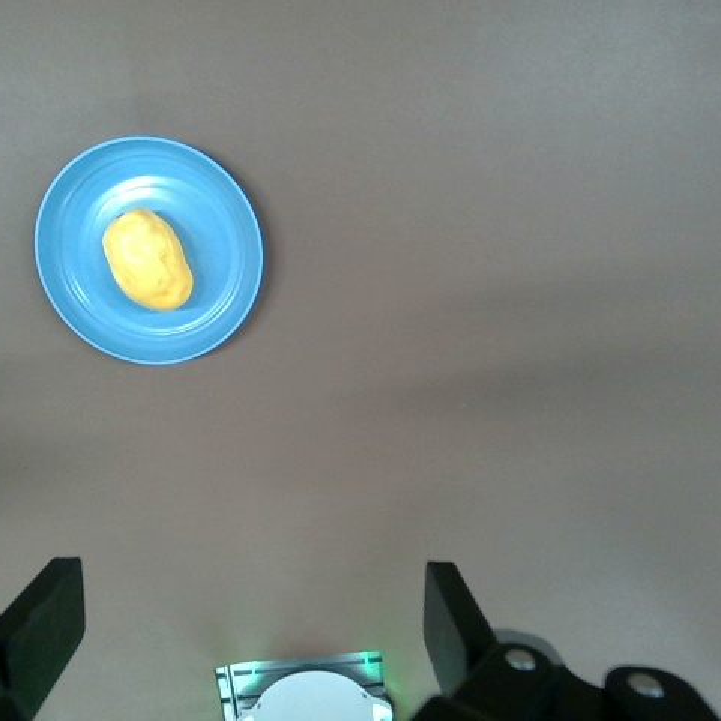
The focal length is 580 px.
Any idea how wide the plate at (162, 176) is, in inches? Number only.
7.9
